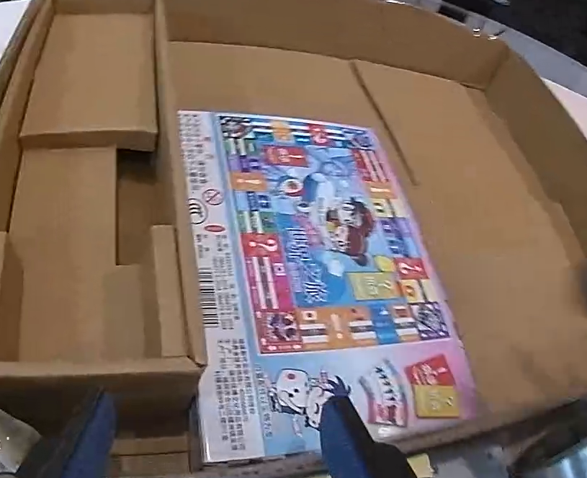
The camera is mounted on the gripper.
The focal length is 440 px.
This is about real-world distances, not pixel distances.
Operator: Please give distance of the point at (436, 186) from the point at (272, 8).
Robot: ~19.8 cm
Operator: Range to the point at (470, 207)?
Robot: ~31.9 cm
Operator: Say which is more distant from the camera: the point at (539, 216) or the point at (139, 445).
Robot: the point at (539, 216)
Operator: Depth reading at the point at (436, 186)?
Robot: ~31.8 cm
Operator: Distance of the point at (542, 218) from the lens?
Robot: ~34.9 cm
Operator: Say the depth of the point at (503, 319).
Robot: ~26.5 cm
Operator: how about the point at (272, 8), is it farther than 20 cm from the camera
Robot: yes
